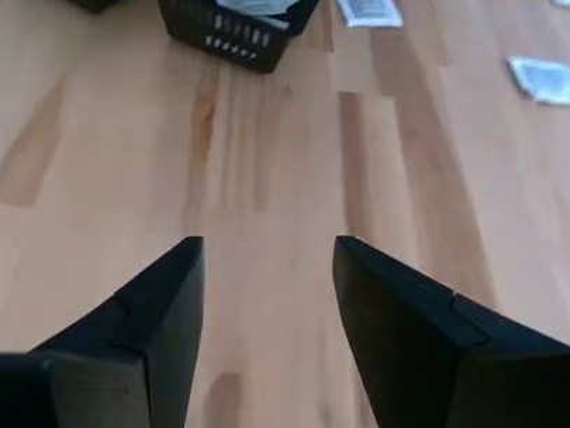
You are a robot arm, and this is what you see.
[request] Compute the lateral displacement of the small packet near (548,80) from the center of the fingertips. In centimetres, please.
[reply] 25 right
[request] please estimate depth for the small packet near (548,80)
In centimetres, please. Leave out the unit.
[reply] 38
